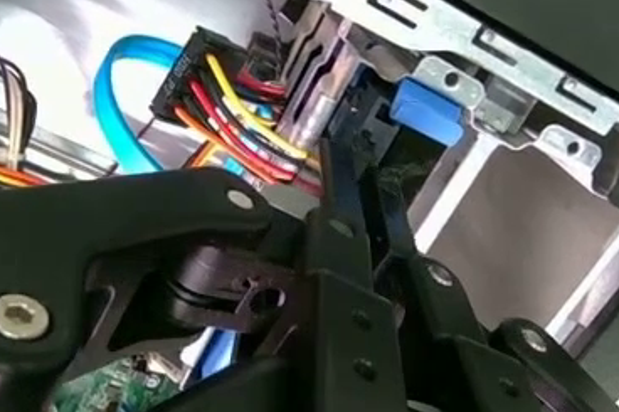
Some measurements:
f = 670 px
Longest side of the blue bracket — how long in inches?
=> 0.7 inches
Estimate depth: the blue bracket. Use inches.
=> 6.0 inches
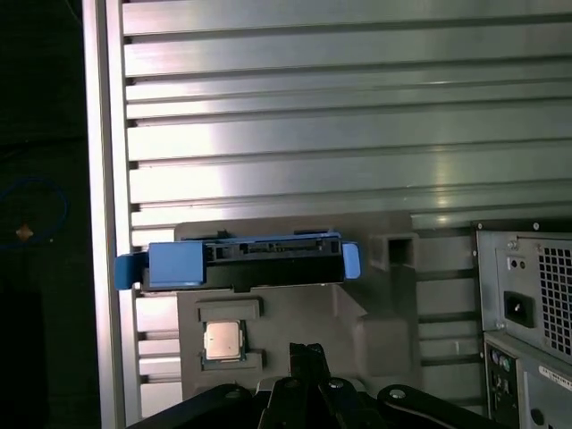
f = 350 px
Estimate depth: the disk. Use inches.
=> 6.8 inches
